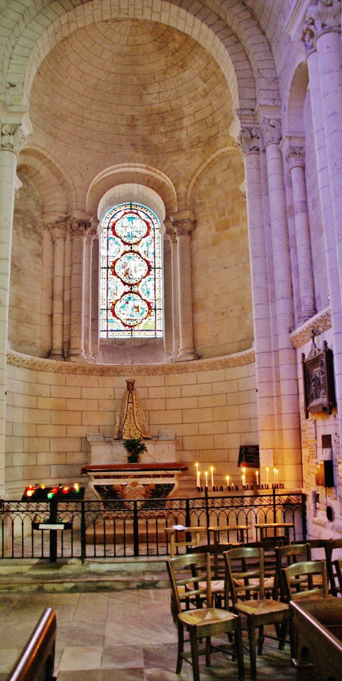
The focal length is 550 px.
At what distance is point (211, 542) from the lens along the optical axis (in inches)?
474

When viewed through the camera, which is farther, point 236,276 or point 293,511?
point 236,276

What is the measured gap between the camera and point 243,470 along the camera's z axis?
11.8 meters

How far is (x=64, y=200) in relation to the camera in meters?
17.7

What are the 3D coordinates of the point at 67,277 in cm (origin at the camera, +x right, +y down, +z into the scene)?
(-324, -199, 1739)

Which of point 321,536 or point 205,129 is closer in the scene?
point 321,536

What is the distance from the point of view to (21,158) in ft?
54.6

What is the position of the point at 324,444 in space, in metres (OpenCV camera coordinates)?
(2.82, 1.91, 10.16)

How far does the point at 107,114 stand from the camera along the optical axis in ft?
59.4

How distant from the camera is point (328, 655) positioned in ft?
7.97

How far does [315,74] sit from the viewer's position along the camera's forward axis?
978 cm

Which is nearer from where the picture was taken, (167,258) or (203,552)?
(203,552)

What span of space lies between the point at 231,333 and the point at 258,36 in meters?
7.95

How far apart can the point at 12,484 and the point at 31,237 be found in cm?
750

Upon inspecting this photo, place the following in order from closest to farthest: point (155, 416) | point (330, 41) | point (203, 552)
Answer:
point (203, 552)
point (330, 41)
point (155, 416)

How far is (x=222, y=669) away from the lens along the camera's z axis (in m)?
5.48

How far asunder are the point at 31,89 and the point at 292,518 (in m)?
13.5

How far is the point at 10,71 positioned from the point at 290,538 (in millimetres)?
12536

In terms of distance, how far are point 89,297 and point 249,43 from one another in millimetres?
8515

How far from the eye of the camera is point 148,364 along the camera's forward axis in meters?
16.8

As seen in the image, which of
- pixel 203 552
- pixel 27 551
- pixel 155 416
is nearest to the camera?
pixel 203 552

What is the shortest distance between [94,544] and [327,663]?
7587mm

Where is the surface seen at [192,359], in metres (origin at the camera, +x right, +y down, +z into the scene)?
(0.65, 0.59, 16.86)
